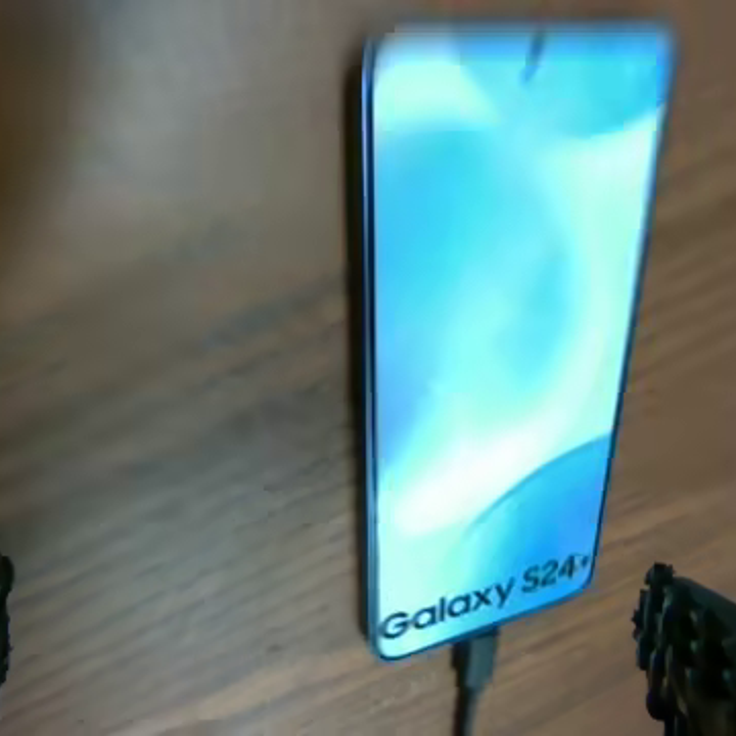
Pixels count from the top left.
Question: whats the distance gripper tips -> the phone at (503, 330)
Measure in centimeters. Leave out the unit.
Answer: 8.1

